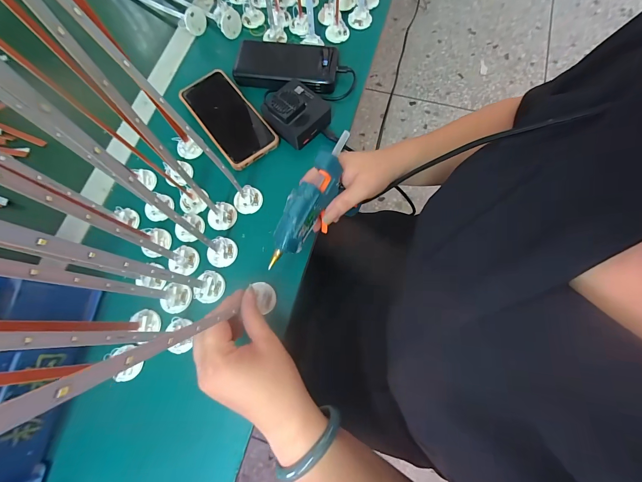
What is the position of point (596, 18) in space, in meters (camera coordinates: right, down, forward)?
(1.287, -1.040, 1.360)

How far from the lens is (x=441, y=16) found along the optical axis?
1423mm

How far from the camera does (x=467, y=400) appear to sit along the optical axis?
6.81 inches

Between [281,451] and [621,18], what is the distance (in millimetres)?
2167

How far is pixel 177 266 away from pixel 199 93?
0.267 m

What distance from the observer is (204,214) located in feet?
1.298

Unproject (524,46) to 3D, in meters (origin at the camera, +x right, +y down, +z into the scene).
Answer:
(0.943, -0.902, 1.352)

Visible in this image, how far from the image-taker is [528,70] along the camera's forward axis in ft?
4.321

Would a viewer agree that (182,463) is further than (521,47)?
No

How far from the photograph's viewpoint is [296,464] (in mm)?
241

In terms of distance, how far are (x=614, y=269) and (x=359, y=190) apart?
8.62 inches

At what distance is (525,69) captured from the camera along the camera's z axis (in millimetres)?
1321

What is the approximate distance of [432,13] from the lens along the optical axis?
4.619ft

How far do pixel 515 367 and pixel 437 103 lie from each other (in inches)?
54.81

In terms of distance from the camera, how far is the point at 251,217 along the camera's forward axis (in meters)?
0.397

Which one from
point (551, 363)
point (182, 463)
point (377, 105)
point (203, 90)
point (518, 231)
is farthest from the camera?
point (377, 105)

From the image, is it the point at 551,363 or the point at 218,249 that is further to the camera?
the point at 218,249

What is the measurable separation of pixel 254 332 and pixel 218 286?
0.122 metres

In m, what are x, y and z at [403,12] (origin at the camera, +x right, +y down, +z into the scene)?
(0.403, -1.122, 1.428)

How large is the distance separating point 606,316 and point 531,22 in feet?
6.119

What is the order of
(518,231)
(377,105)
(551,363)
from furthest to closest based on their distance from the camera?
(377,105) > (518,231) > (551,363)

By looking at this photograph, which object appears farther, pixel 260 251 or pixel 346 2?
pixel 346 2

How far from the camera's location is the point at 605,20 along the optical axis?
134.3 centimetres
